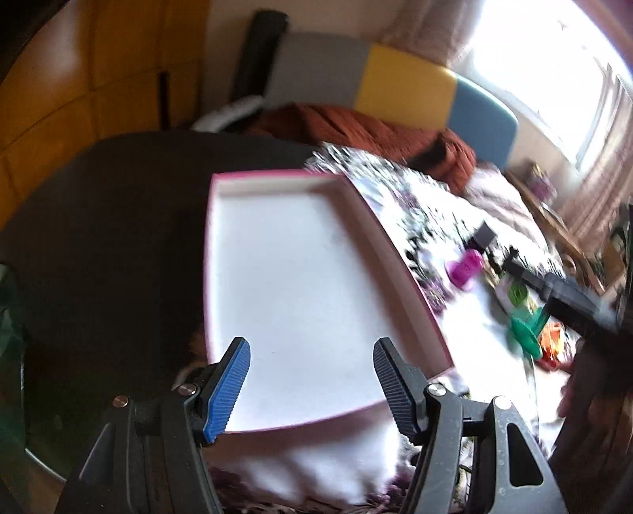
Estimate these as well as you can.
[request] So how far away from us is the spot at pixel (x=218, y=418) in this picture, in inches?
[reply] 2.7in.
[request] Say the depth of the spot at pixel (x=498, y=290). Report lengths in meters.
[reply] 0.279m.
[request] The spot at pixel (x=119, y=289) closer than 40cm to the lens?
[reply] Yes.
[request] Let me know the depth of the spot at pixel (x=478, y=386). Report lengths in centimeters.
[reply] 19.4cm.
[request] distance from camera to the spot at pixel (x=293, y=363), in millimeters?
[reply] 188mm.
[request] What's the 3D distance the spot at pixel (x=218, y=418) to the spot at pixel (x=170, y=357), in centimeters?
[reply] 13.8cm.
